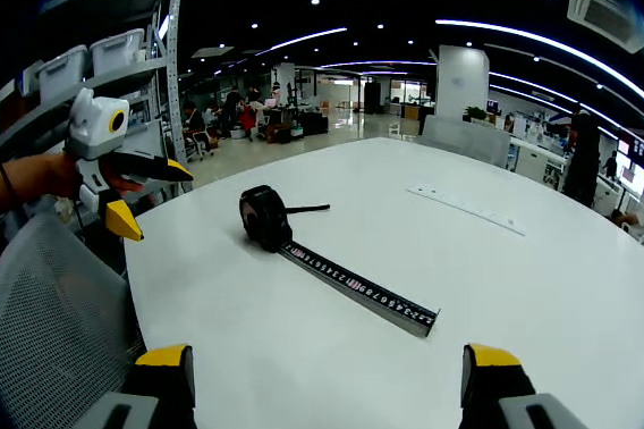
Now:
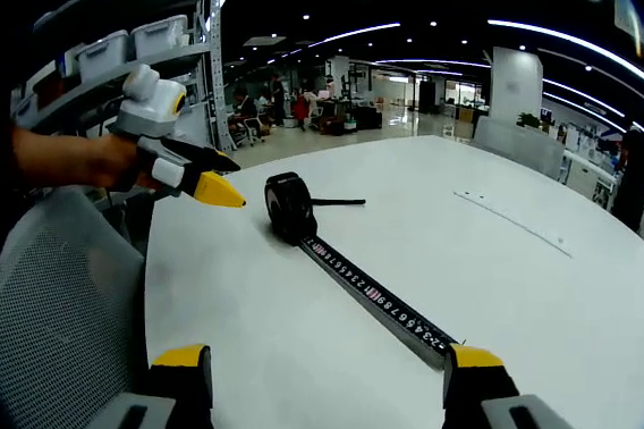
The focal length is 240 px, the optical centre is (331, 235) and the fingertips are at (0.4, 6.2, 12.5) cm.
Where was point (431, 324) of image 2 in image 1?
[408, 301]
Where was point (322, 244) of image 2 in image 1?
[300, 248]
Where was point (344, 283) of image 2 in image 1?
[326, 279]
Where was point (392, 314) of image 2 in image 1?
[375, 299]
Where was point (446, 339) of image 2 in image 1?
[424, 312]
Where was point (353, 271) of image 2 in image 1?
[333, 268]
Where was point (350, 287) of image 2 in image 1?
[333, 282]
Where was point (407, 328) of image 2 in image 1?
[389, 308]
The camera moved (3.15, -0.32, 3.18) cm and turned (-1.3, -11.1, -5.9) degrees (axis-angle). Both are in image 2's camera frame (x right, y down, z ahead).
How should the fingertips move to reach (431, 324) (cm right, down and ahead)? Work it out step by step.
Same point in image 1: (408, 301)
Lens distortion: too large to triangulate
Depth by eye ≈ 19.4 cm
Right of the camera ≈ 9.0 cm
Down from the camera ≈ 8.0 cm
Offset = (right, down, depth) − fingertips = (9.0, 8.0, 19.4) − (0.4, 6.2, 12.5) = (8.6, 1.8, 6.9) cm
Would the fingertips close on that exact spot? no
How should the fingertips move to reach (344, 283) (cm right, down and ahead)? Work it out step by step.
Same point in image 1: (326, 279)
Lens distortion: small
With the camera's turn undone = (326, 279) rotated by (1.3, 11.1, 5.9) degrees = (368, 276)
Disparity in x = 368 − 344 = 24 px
Pixels from centre = 368 − 331 = 37 px
Depth = (focal length × move right − pixels from centre × move ahead) ÷ disparity = (240 × 3.15 − 37 × 3.18) ÷ 24 = (756 − 117.66) ÷ 24 = 638.34 ÷ 24 = 26.6 cm
Right of the camera = (x − centre x) × depth ÷ focal length = (344 − 331) × 26.6 ÷ 240 = 1.4 cm
Down from the camera = (y − centre y) × depth ÷ focal length = (283 − 235) × 26.6 ÷ 240 = 5.3 cm
Offset = (right, down, depth) − fingertips = (1.4, 5.3, 26.6) − (0.4, 6.2, 12.5) = (1.0, -0.9, 14.1) cm
Would the fingertips close on that exact spot? no
